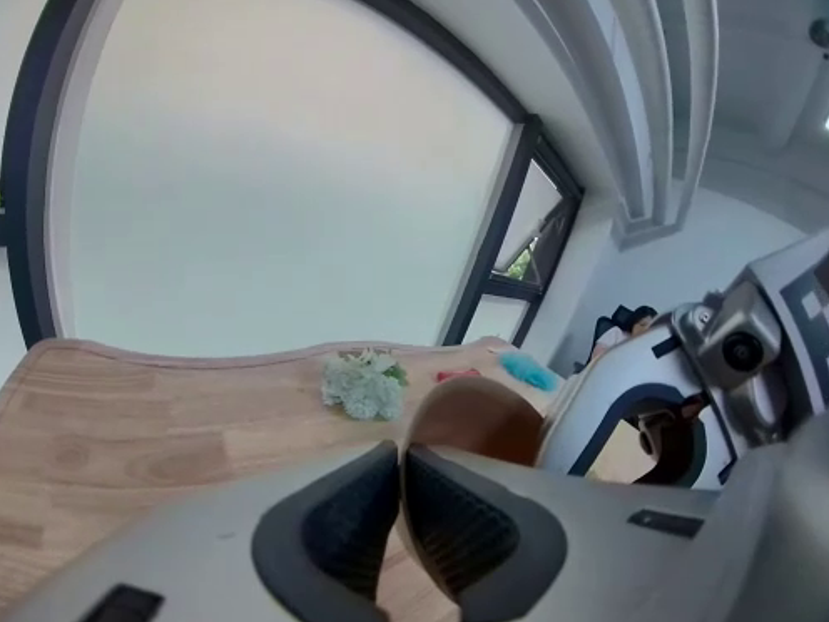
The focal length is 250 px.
1. Tell me the width of the flowers in the real world. Reply in plain English.
It measures about 5.3 inches.
2. Need depth of the flowers from the camera. Reply in plain English.
Its depth is about 15.0 inches.
